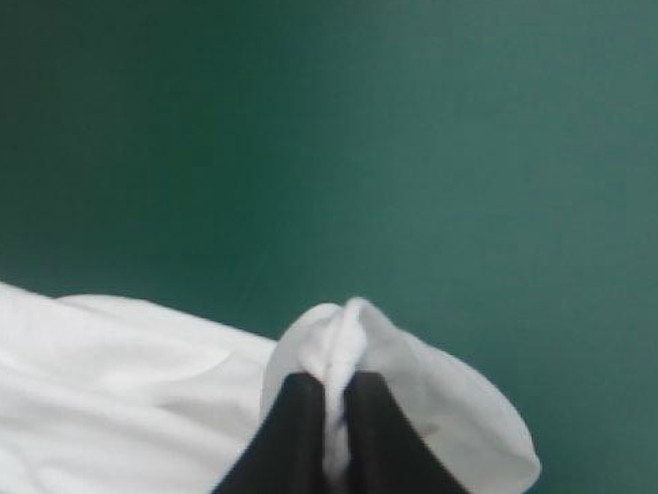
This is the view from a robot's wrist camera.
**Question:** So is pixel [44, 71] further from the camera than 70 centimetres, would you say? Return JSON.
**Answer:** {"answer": false}

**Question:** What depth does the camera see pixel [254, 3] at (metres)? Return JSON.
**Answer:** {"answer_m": 0.315}

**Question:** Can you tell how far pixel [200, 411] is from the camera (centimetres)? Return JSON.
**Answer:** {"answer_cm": 26.3}

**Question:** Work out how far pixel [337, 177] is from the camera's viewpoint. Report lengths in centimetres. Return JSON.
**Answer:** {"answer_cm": 28.9}

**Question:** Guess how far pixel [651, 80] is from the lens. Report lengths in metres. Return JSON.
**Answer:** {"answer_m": 0.270}

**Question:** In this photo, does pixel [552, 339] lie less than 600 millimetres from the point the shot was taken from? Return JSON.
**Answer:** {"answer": true}

